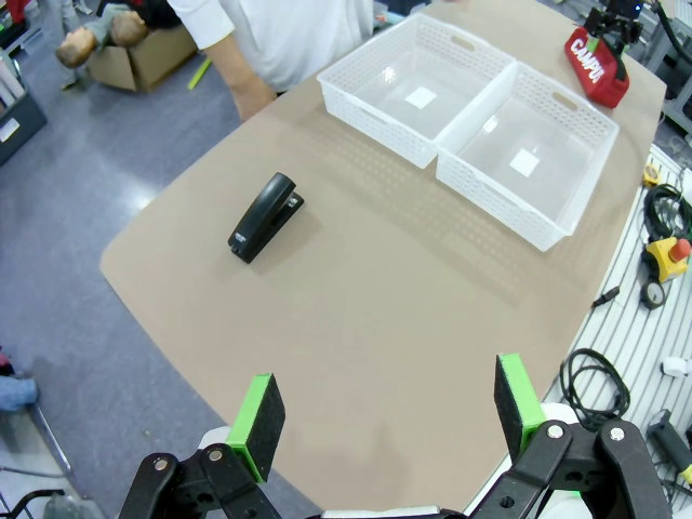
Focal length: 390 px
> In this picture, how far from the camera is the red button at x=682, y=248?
555 mm
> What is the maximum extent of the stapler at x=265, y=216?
118 mm
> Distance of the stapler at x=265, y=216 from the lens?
483 mm
